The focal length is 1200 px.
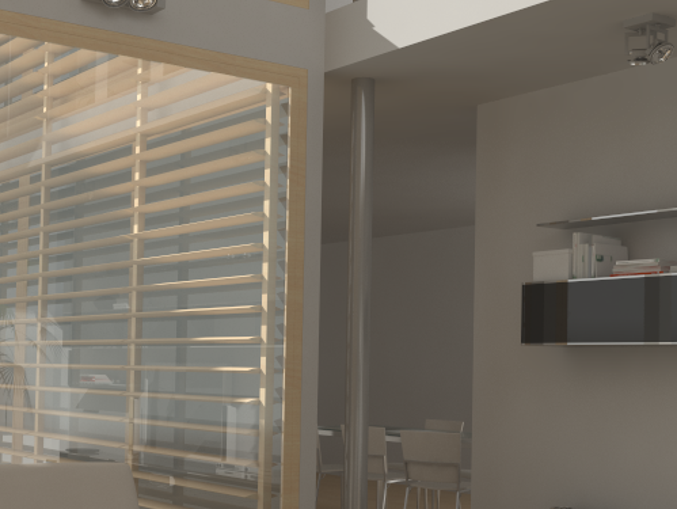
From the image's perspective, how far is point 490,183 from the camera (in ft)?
21.9

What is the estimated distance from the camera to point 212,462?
18.3 ft

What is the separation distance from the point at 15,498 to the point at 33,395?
1.01m

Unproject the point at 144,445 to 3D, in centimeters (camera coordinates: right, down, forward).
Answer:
(-88, 86, 536)

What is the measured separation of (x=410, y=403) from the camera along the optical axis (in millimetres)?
12839

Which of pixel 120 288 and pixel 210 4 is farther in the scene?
pixel 210 4

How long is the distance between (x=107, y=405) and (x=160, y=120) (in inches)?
52.2

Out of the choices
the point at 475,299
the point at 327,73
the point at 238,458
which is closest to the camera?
the point at 238,458

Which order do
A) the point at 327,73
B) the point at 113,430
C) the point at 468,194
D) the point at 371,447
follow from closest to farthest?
the point at 113,430
the point at 327,73
the point at 371,447
the point at 468,194

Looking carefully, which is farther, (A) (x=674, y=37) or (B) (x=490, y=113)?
(B) (x=490, y=113)

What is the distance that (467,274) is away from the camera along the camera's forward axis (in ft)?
40.3

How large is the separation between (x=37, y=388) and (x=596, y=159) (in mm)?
2960

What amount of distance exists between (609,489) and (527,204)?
1558 millimetres

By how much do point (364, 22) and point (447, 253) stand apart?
6844 mm

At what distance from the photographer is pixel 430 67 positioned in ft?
19.7

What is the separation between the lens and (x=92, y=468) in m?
4.34

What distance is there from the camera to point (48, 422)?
5088mm

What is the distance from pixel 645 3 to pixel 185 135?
6.85ft

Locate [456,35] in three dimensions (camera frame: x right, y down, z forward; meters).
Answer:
(0.52, -0.97, 5.45)

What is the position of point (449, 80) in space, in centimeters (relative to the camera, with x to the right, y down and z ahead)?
(57, -88, 627)

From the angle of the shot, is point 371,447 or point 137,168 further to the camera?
point 371,447

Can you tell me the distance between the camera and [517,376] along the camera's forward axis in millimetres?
6410

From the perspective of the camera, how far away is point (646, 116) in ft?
19.3
